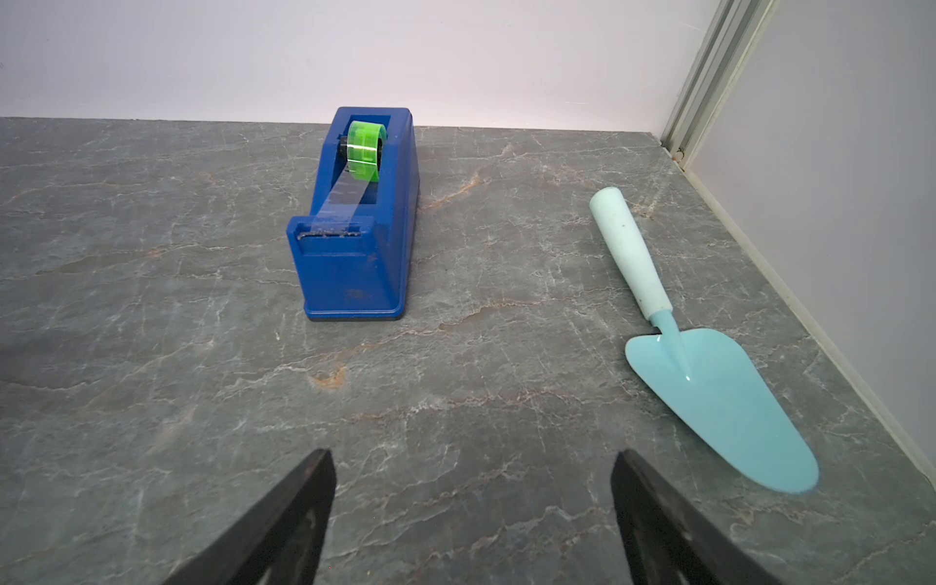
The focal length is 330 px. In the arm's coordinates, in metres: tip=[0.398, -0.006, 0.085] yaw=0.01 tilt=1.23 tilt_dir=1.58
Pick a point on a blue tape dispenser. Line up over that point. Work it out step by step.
Blue tape dispenser: pixel (352, 238)
Where the gripper would land: (467, 526)
Offset right in the image ≈ -0.062 m
Offset up in the image ≈ 0.106 m
Image right, in the arm's axes = (cos(yaw), sin(yaw)) = (cos(0.01), sin(0.01)) = (1.000, 0.010)
Image up, in the arm's axes = (-sin(yaw), cos(yaw)) = (-0.010, 1.000)
Move = offset right × image right + offset up × image up = -0.062 × (1.000, 0.010) + 0.106 × (-0.010, 1.000) = (-0.063, 0.105) m
New position = tip + move = (0.398, -0.006) + (-0.063, 0.105) = (0.335, 0.099) m
Length of the move = √((-0.063)² + 0.105²) = 0.122 m
Lined up already (within 0.02 m)? 0.122 ≥ 0.02, so no
